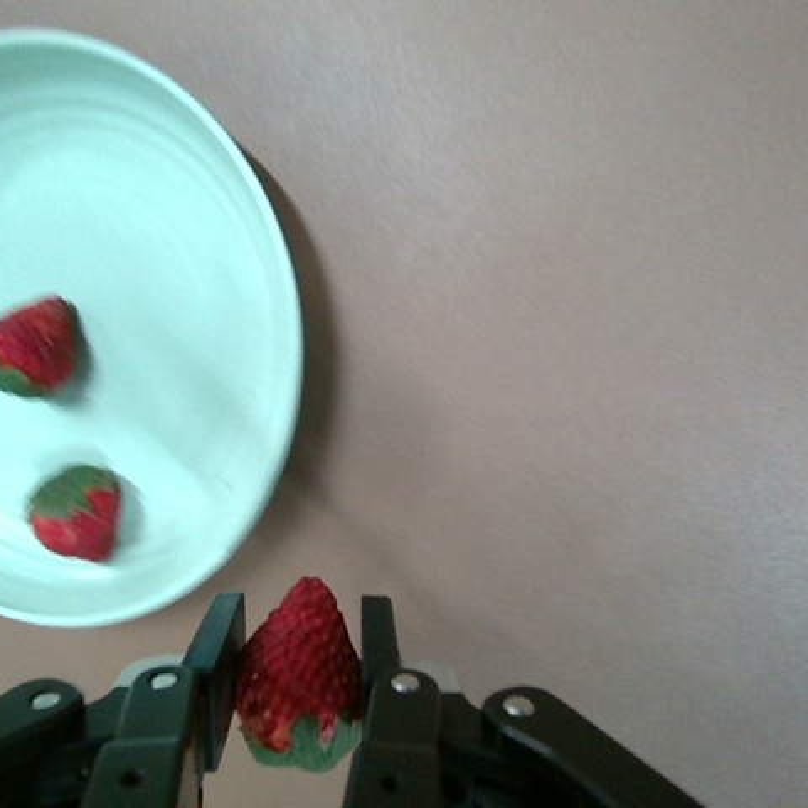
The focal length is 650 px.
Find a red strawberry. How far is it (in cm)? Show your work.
Location: (73, 514)
Endpoints: (67, 555), (79, 465)
Size in the image = √((79 − 67)² + (555 − 465)²) = 91 px
Physical size ≈ 3.1 cm
Distance from the camera = focal length × physical size / size in the image = 650 × 3.1 / 91 = 22.1 cm
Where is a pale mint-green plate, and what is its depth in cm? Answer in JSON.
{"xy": [27, 164], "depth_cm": 23.4}
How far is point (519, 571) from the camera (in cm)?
21.3
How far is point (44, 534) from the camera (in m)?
0.219
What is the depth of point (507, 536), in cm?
21.3
